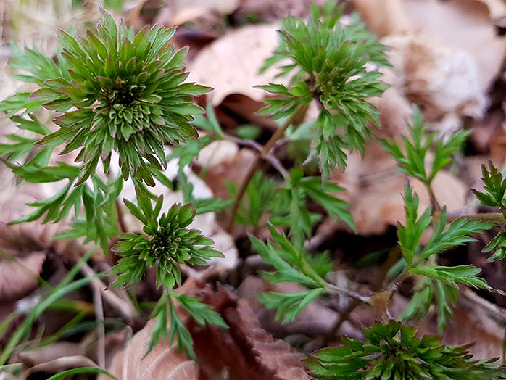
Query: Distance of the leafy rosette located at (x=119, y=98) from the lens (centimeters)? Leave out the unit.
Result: 14.8
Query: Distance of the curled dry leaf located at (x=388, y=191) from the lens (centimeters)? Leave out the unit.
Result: 23.3
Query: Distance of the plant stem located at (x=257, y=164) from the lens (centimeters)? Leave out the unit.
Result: 19.4
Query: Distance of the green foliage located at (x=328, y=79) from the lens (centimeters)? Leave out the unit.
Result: 16.4
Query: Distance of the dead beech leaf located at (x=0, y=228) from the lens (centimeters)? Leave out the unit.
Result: 21.6
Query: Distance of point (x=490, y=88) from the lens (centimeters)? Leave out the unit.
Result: 26.4
